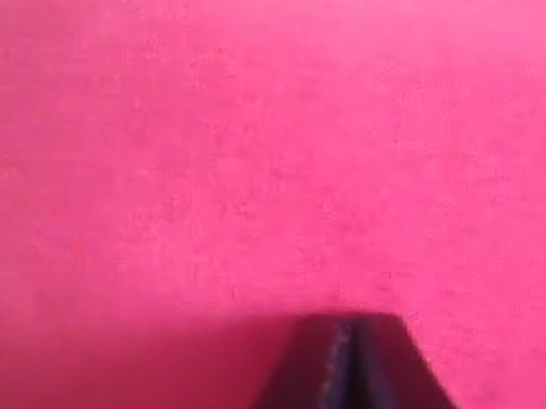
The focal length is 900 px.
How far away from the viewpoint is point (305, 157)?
0.113m

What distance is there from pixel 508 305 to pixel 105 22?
0.063 metres

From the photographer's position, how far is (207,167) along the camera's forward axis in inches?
4.45

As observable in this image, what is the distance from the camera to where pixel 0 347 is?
118mm

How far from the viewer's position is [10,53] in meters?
0.110

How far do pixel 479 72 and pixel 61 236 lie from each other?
5.6 cm

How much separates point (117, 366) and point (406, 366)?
39mm

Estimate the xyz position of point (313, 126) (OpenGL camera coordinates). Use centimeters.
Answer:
(0.5, 1.0, -11.2)

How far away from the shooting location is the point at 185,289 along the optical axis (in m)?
0.117

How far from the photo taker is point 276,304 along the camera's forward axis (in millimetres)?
117

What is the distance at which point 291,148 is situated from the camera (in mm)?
113

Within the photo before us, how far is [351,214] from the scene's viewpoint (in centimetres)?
11.5

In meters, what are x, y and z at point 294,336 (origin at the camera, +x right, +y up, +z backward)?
(0.003, -0.016, -0.111)

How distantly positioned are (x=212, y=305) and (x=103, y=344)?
1.4 cm

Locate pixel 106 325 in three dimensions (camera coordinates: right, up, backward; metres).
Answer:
(-0.021, -0.015, -0.118)

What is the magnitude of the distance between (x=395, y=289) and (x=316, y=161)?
0.020 metres

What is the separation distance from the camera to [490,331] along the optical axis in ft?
0.388

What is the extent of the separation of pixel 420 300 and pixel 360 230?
0.040ft

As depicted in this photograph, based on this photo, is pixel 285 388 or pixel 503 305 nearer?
pixel 285 388
